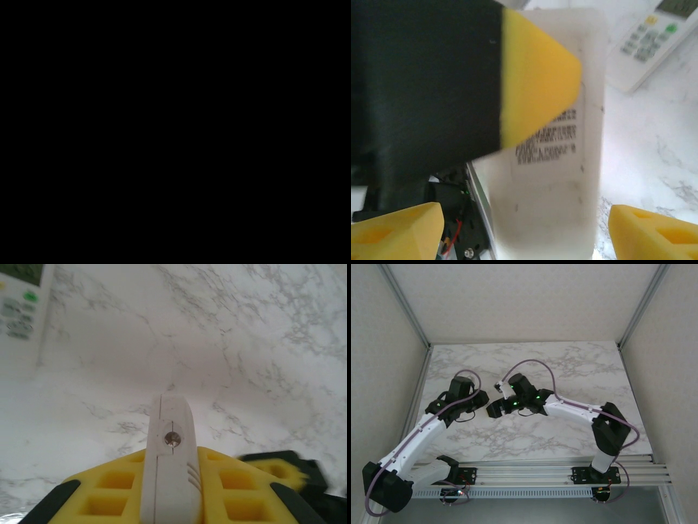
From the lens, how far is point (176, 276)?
303mm

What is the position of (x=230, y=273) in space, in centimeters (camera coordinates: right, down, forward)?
(10.0, -20.6, 36.3)

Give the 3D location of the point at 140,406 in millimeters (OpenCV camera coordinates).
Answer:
(-41, 17, 269)

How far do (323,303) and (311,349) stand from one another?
15.0 centimetres

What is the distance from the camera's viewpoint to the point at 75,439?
0.747ft

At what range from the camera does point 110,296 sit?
9.90 inches

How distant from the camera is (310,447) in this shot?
50.1 centimetres

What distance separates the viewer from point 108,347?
24.9cm

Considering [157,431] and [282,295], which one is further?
[282,295]

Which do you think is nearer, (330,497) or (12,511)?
(330,497)

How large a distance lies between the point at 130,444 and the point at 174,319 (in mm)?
179

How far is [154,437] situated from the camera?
7.0 centimetres

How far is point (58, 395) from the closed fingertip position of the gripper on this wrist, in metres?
0.17

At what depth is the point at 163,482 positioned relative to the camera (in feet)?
0.19

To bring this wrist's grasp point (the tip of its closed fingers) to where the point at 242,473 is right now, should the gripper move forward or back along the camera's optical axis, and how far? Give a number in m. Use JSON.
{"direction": "back", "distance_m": 0.027}

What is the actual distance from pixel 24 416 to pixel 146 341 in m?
0.16

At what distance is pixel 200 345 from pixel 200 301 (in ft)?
0.22

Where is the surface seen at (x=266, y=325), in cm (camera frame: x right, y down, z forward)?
(18.6, -13.4, 41.6)

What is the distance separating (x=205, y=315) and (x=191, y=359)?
0.08m

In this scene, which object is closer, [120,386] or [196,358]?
[120,386]

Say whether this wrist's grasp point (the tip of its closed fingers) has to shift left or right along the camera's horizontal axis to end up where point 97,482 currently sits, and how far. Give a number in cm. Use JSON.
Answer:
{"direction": "left", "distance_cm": 2.3}

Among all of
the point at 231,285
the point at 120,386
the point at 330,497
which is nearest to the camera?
the point at 330,497

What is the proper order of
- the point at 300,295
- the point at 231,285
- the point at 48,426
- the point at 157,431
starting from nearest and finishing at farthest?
the point at 157,431, the point at 48,426, the point at 231,285, the point at 300,295

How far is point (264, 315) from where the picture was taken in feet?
1.35

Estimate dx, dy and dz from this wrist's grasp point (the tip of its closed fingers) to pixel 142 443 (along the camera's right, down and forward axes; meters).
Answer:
(-0.040, 0.034, 0.174)

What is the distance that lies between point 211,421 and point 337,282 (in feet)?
2.00

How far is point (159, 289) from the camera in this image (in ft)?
0.94
